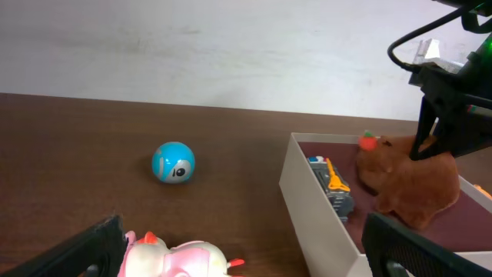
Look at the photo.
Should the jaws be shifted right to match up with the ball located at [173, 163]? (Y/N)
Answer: N
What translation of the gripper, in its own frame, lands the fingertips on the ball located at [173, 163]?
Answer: left: 0.097 m, down: 0.102 m and forward: 0.211 m
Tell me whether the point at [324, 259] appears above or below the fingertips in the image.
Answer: below
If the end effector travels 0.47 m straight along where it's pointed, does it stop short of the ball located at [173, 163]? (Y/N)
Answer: N
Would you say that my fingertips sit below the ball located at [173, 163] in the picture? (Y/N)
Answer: Y
